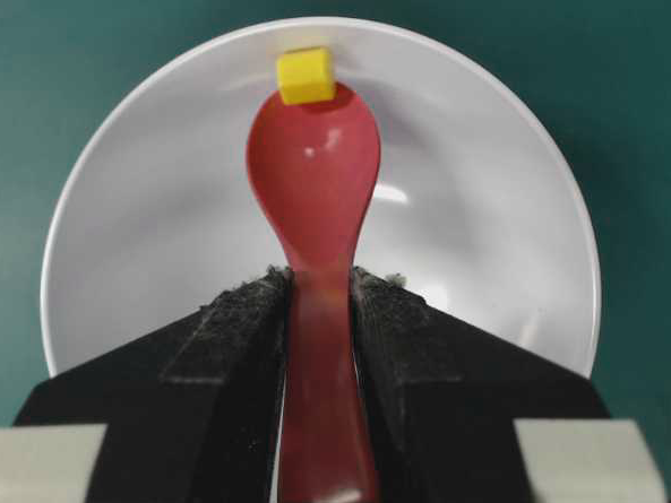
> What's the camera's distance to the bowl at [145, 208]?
23.4 cm
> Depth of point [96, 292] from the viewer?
22.5 cm
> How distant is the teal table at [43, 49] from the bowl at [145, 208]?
10.3 cm
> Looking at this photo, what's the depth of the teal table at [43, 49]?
29.1 cm
